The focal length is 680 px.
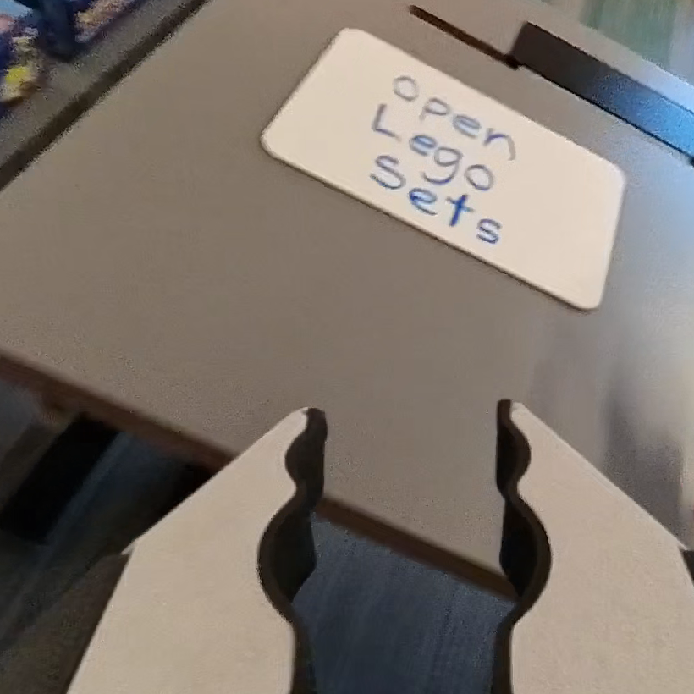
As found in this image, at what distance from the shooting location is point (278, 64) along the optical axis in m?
0.690

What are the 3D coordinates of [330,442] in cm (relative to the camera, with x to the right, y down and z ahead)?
(-0.8, 6.8, 45.0)

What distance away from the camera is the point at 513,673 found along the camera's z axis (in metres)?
0.069

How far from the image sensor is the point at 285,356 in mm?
486

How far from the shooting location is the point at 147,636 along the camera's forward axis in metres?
0.079

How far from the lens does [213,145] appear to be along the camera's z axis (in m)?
0.601

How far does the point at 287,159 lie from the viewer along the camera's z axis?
24.13 inches

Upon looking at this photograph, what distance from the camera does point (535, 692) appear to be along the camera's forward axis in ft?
0.217

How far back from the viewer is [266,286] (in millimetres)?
521

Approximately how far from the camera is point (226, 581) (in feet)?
0.284
